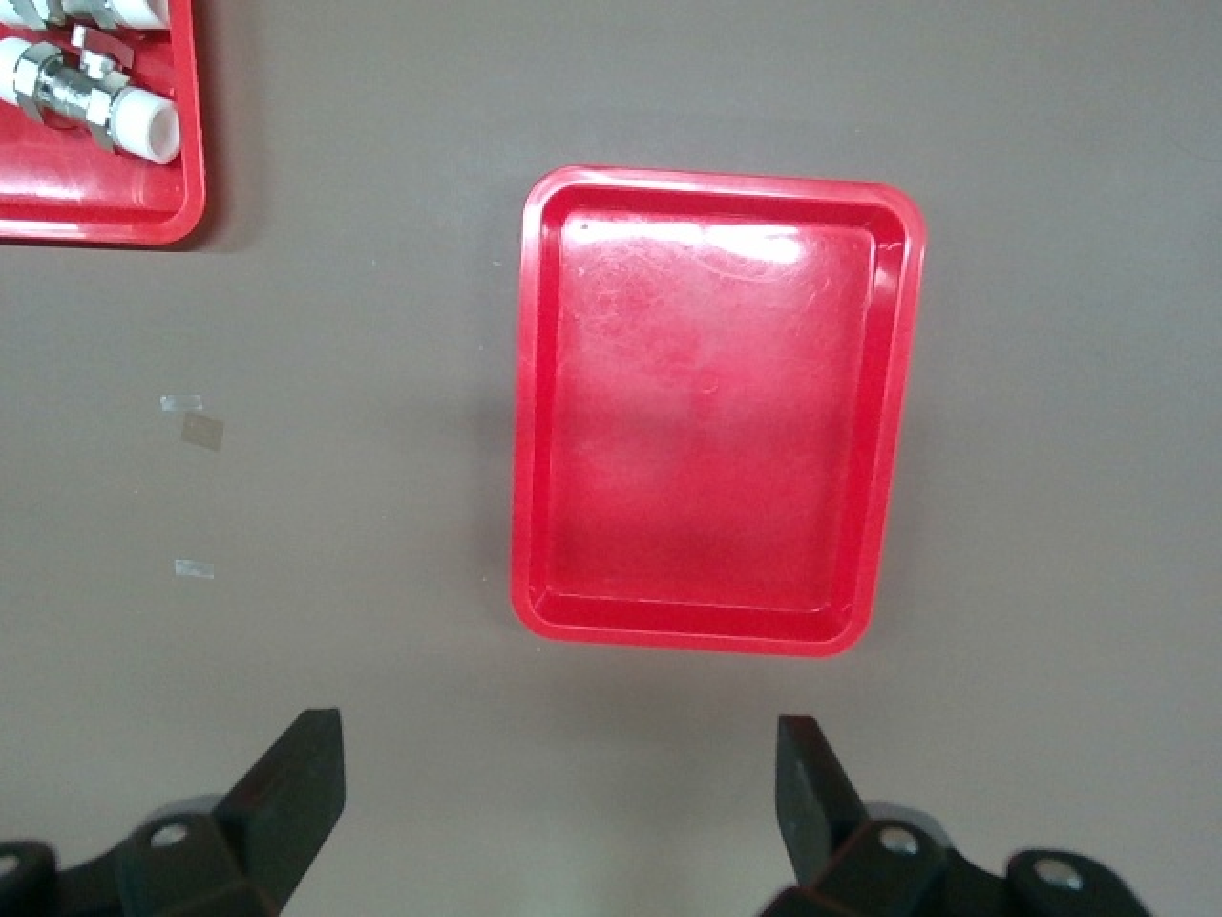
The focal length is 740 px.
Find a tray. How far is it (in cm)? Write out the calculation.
Position in the image: (715, 339)
Endpoints: (699, 649), (727, 176)
Span in pixels = sqrt((727 - 699)^2 + (649 - 176)^2) = 474 px
Actual span ≈ 32.9 cm
Depth = focal length * actual span / span in pixels = 740 * 32.9 / 474 = 51.4 cm
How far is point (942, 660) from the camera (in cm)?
57.4
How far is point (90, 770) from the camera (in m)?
0.617
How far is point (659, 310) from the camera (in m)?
0.518
